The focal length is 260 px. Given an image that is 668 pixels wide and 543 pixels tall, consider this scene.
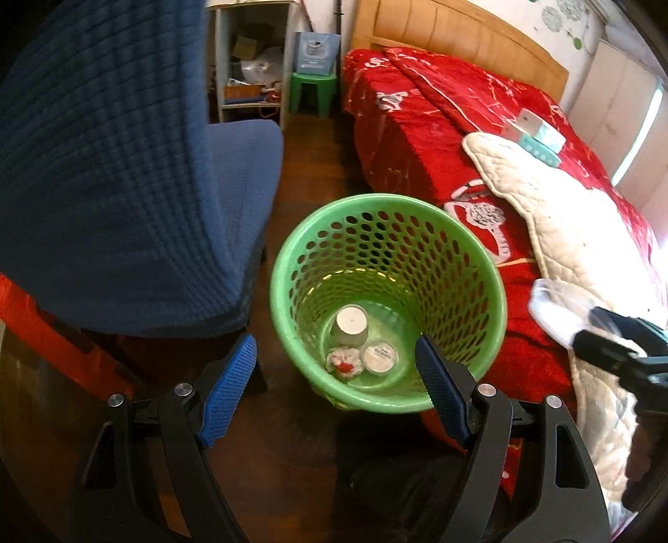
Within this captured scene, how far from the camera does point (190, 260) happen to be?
0.163 meters

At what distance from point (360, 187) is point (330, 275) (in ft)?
2.375

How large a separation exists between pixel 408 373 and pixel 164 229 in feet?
1.412

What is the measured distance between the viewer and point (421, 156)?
461mm

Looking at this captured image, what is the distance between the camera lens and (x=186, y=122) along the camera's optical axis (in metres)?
0.079

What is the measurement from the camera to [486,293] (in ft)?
0.923

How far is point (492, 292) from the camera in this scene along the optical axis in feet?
0.891

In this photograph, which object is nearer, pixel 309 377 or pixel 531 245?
pixel 309 377

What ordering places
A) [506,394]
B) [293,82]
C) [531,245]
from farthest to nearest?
[293,82]
[531,245]
[506,394]

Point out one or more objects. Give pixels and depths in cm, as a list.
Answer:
- small round tub (379,358): 41.3 cm
- green stool (324,85): 123.3 cm
- crumpled wrapper (345,364): 39.7 cm
- blue padded chair (125,188): 8.9 cm
- upturned paper cup (351,324): 40.9 cm
- red quilt (418,125): 53.1 cm

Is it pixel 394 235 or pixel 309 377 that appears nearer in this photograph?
pixel 309 377

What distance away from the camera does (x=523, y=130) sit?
0.428 metres

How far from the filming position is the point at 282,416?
0.553 meters

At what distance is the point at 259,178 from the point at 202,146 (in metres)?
0.279

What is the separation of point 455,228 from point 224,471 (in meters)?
0.718

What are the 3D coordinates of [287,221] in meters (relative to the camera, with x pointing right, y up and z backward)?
(-0.176, 0.177, -0.914)

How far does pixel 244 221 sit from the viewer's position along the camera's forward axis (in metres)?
0.306

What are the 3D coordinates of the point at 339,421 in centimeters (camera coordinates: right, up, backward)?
(0.9, -37.6, -56.1)
